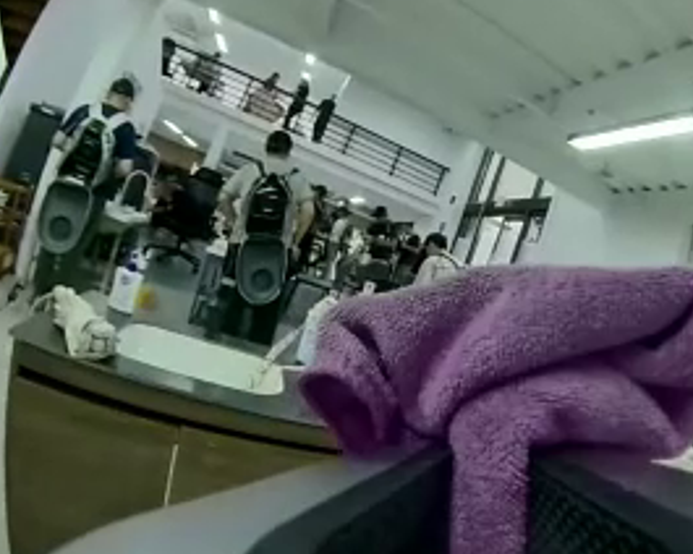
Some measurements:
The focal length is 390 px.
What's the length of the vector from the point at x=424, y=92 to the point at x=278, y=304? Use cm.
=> 232.5 centimetres
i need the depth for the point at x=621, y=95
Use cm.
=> 208.4 centimetres
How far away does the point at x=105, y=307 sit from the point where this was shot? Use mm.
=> 1131 millimetres
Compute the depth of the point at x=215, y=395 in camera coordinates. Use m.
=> 0.886 metres
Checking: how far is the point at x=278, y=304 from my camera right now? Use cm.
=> 293.0 centimetres
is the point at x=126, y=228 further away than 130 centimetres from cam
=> Yep
